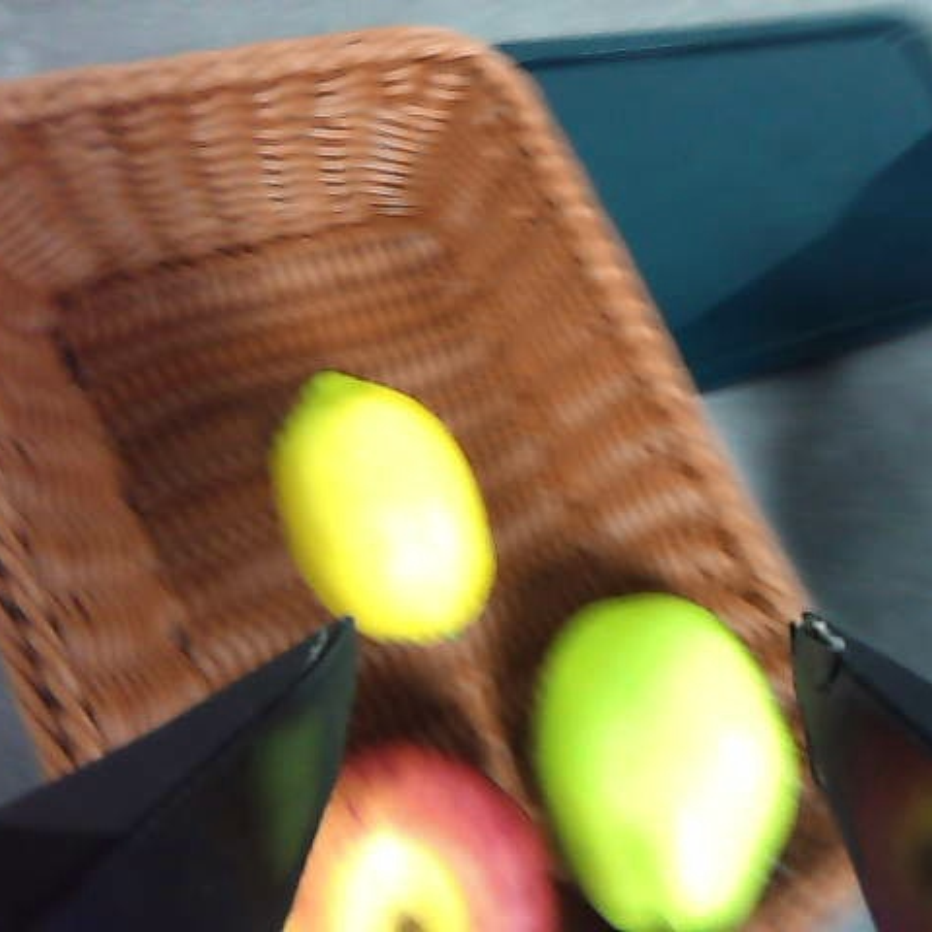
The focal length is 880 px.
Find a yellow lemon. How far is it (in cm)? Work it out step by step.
Pixel: (383, 509)
Edge pixels: (338, 373), (424, 643)
Apparent size = √((424 - 338)² + (643 - 373)²) = 283 px
Actual size ≈ 8.1 cm
Distance from the camera = focal length × actual size / apparent size = 880 × 8.1 / 283 = 25.2 cm
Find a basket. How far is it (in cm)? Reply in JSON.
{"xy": [177, 313], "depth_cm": 28.8}
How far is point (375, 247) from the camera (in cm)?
31.9
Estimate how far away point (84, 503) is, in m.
0.24
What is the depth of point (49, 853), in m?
0.07
